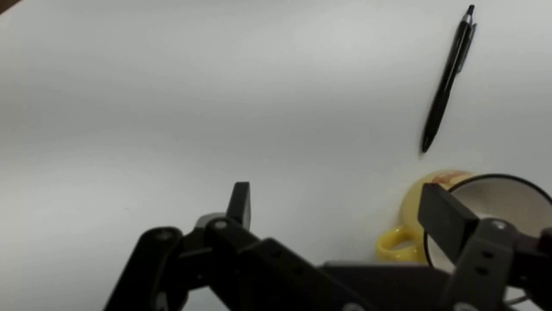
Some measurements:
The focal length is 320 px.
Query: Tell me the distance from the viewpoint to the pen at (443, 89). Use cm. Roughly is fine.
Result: 30 cm
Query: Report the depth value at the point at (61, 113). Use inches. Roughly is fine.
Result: 14 in
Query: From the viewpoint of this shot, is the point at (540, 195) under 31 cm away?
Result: Yes
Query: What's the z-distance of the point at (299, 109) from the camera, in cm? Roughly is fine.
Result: 32 cm
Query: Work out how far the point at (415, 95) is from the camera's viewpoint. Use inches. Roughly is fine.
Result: 12 in
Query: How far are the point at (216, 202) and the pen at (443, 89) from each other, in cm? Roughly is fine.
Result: 25 cm
